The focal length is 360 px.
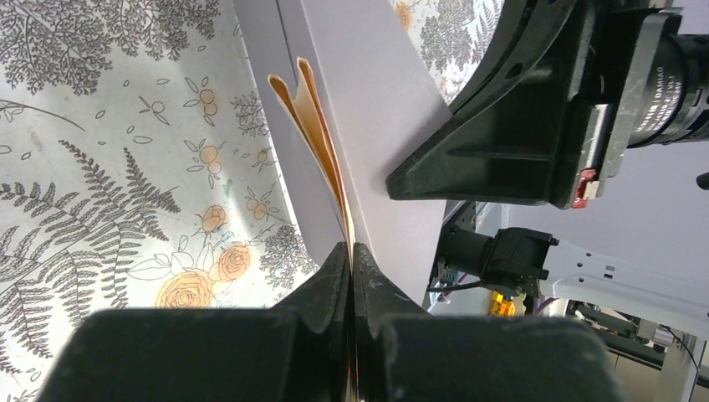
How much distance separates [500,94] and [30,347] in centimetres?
26.2

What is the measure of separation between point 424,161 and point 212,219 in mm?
155

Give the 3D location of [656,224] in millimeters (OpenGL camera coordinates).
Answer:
(555, -35, -657)

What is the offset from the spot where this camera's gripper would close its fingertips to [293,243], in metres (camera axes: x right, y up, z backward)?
(-0.052, -0.015, -0.163)

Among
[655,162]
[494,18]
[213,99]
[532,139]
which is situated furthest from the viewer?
[655,162]

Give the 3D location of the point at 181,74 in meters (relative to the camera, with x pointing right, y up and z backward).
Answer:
(-0.105, 0.078, -0.214)

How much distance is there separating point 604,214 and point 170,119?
30.79 inches

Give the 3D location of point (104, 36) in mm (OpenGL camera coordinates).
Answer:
(-128, 86, -181)

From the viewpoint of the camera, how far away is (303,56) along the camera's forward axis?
165 millimetres

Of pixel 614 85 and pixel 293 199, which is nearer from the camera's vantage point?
pixel 614 85

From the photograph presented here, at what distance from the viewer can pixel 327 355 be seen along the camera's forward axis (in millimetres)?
47

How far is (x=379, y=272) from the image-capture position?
0.107 m

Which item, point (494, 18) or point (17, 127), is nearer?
point (17, 127)

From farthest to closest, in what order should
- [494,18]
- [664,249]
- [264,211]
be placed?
[664,249] → [494,18] → [264,211]

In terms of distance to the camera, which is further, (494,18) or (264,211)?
(494,18)

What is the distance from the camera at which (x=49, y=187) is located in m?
0.175

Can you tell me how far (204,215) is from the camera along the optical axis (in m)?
0.242

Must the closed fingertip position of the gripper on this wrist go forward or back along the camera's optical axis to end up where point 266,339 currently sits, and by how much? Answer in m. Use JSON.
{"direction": "back", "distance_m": 0.117}

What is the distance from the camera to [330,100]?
6.40 inches

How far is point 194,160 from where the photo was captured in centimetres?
23.0

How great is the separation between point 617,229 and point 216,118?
0.774m

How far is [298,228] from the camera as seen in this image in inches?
12.32

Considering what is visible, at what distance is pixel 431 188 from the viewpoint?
181mm

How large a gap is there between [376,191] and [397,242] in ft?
0.106

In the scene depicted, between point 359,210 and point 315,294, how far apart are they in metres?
0.098

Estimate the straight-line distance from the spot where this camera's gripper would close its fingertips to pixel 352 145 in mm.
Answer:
52

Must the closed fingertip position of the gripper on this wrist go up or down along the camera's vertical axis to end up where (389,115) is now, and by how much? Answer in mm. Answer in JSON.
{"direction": "up", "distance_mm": 60}
